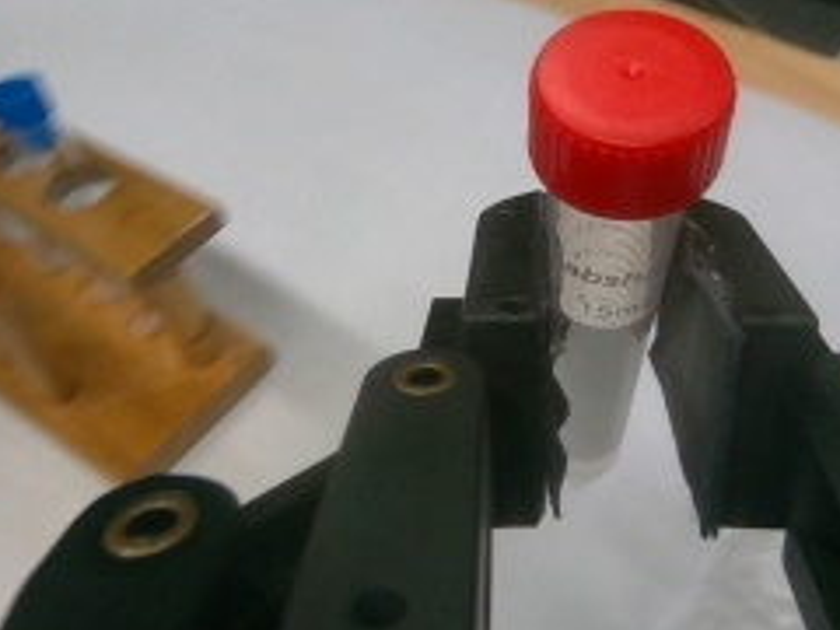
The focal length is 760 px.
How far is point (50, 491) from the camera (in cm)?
25.8
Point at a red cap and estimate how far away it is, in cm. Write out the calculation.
Location: (631, 71)
Edges: (631, 12), (631, 218)
Size in the image = 218 − 12 = 206 px
Real size ≈ 2.0 cm
Depth = focal length × real size / size in the image = 760 × 2.0 / 206 = 7.4 cm
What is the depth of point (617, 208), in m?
0.07
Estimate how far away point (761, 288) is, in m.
0.08
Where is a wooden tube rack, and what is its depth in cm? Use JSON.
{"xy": [40, 285], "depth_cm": 30.4}
